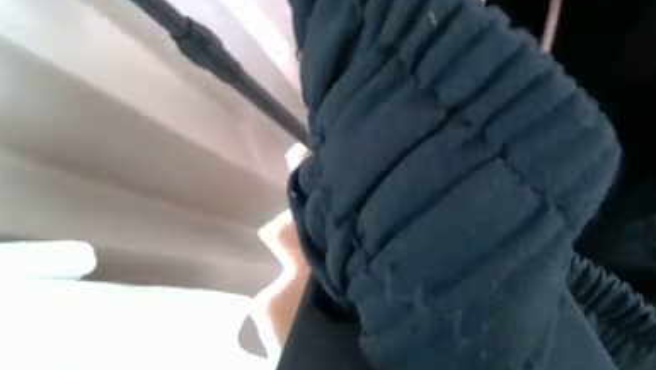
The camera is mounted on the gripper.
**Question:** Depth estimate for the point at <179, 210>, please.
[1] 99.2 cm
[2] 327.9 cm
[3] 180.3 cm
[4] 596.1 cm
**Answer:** 1

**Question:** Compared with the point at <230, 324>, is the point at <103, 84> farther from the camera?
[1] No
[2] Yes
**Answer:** 1

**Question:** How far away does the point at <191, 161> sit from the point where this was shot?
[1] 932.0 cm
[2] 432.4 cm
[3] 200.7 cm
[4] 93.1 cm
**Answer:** 4

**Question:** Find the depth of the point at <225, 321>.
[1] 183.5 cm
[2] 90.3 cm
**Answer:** 2

